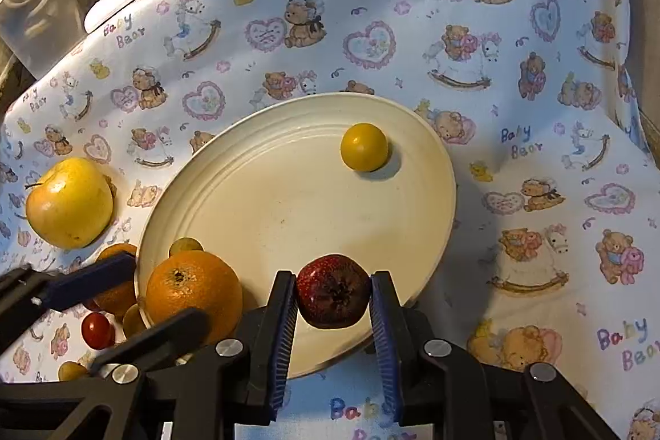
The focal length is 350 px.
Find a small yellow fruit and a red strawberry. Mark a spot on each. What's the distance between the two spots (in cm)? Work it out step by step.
Small yellow fruit: pixel (363, 147), depth ≈ 20.0 cm
Red strawberry: pixel (333, 291), depth ≈ 11.0 cm
Offset in the image plane ≈ 6.0 cm
Depth offset = 20.0 - 11.0 = 9.0 cm
Distance = √(offset in the image plane² + depth offset²) = √(6.0² + 9.0²) = 10.8 cm
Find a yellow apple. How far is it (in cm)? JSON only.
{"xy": [69, 203], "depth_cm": 23.7}
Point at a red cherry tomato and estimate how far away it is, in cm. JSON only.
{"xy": [97, 330], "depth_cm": 18.1}
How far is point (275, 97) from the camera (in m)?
0.255
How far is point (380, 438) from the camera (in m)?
0.117
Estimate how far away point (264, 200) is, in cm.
22.5
